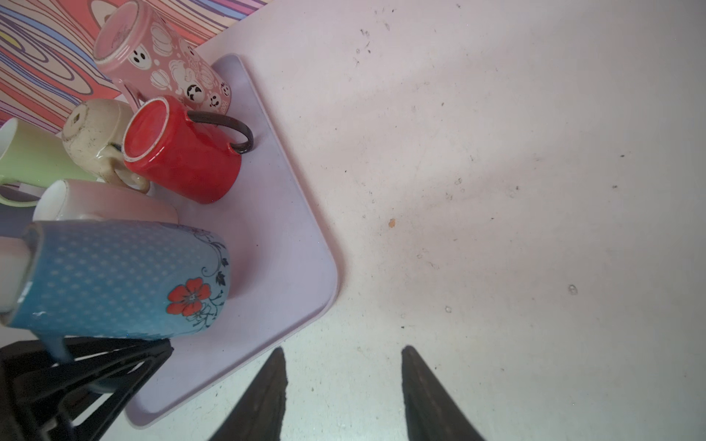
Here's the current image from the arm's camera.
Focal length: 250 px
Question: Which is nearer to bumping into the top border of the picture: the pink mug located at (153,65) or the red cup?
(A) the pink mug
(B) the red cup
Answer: A

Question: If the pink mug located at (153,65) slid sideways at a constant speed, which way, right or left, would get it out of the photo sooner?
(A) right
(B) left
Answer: B

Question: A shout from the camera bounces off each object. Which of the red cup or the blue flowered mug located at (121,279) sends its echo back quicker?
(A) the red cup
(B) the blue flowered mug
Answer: B

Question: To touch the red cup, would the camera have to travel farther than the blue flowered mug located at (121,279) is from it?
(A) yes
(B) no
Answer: A

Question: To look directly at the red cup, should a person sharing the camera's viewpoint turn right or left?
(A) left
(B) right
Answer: A

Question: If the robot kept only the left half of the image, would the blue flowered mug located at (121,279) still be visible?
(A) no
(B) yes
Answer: B

